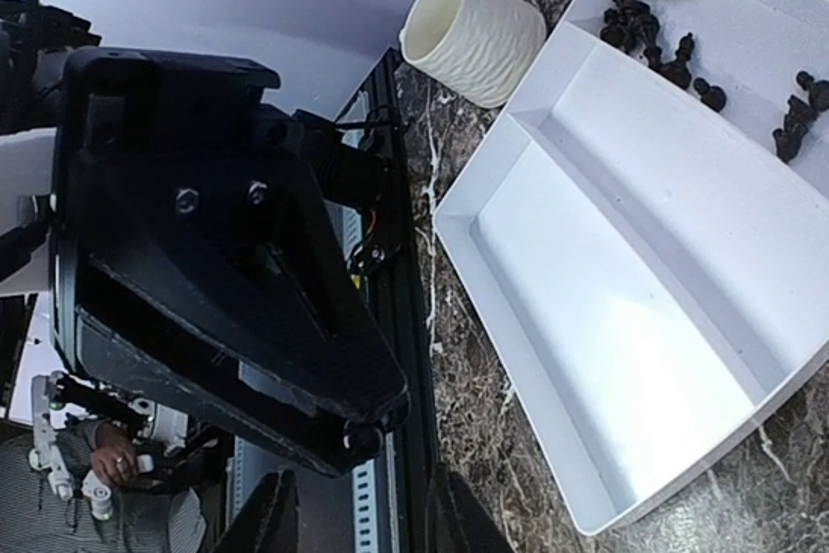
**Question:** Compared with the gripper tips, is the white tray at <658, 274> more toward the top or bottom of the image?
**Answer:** Top

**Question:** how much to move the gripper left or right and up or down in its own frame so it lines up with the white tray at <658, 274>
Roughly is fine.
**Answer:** Right by 0.16 m, down by 0.04 m

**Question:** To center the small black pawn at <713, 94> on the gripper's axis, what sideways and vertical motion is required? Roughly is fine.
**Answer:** Right by 0.19 m, up by 0.05 m

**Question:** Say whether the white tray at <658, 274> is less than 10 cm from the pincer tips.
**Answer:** No

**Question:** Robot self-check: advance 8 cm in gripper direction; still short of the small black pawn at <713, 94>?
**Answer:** Yes

